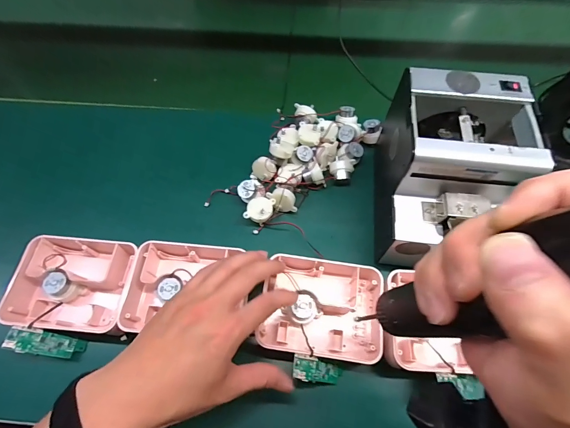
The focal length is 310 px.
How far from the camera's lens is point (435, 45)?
1.023 metres

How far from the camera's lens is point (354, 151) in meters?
0.432

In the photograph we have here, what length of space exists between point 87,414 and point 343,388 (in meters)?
0.239

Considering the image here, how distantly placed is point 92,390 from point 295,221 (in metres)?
0.274

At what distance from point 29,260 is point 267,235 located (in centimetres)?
27.3

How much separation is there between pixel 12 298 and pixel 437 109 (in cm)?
50.9

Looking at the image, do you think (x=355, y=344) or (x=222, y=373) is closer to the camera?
(x=222, y=373)

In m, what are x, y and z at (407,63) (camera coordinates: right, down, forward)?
(0.413, -0.507, 1.050)

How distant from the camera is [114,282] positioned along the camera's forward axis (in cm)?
35.5

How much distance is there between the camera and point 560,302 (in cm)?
9.2

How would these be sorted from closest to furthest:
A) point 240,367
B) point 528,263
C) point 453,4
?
point 528,263 → point 240,367 → point 453,4

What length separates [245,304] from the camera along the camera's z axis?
0.853 ft

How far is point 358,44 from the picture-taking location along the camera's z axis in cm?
101.2

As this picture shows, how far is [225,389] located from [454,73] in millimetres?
374

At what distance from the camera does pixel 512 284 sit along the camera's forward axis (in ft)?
0.327

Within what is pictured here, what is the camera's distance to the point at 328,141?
1.475 ft

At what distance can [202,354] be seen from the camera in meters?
0.232

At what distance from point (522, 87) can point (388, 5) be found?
0.782m

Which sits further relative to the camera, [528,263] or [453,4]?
[453,4]

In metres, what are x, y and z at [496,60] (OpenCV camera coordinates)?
(0.649, -0.471, 0.956)

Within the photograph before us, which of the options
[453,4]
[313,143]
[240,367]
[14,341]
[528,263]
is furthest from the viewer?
[453,4]

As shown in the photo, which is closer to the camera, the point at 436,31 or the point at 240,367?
the point at 240,367

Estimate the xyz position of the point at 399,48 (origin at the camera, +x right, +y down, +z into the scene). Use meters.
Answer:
(0.382, -0.551, 1.041)
